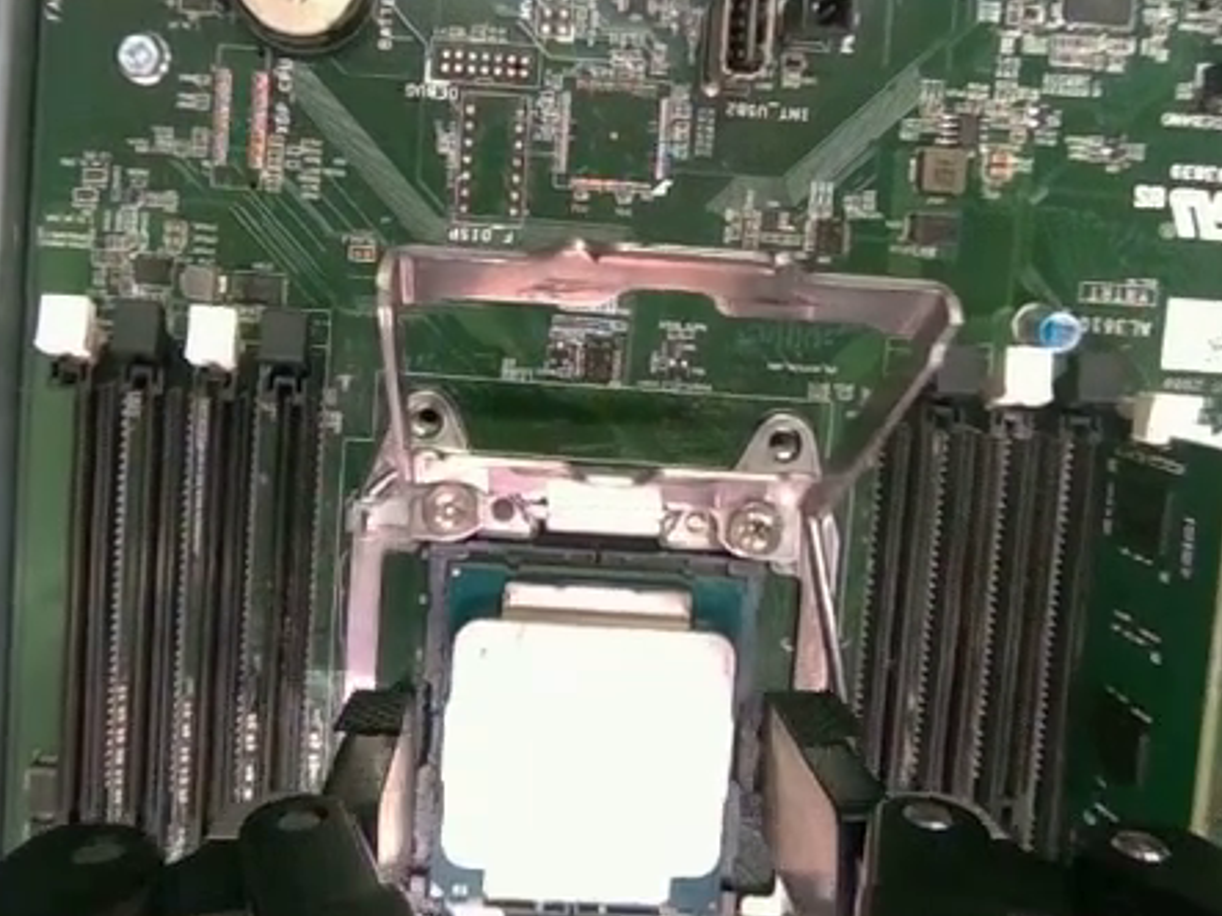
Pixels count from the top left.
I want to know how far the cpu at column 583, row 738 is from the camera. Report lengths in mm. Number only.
163
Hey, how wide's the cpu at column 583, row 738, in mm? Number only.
44
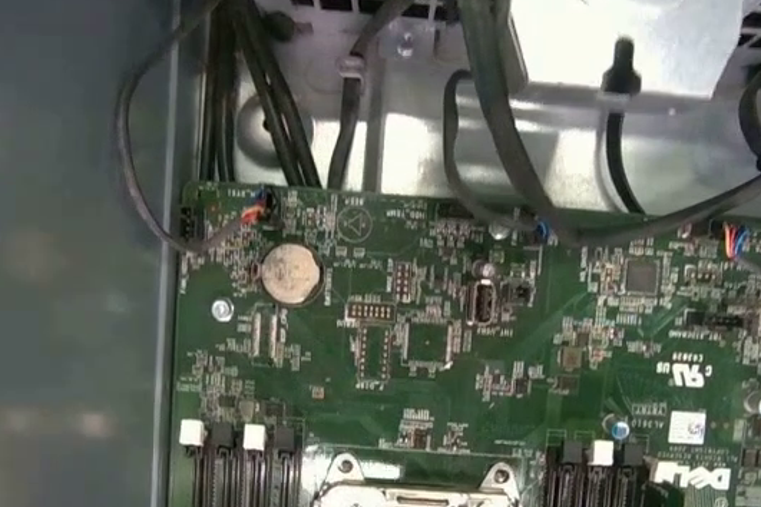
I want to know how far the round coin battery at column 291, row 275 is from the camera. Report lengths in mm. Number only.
193
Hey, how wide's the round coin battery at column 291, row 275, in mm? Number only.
21
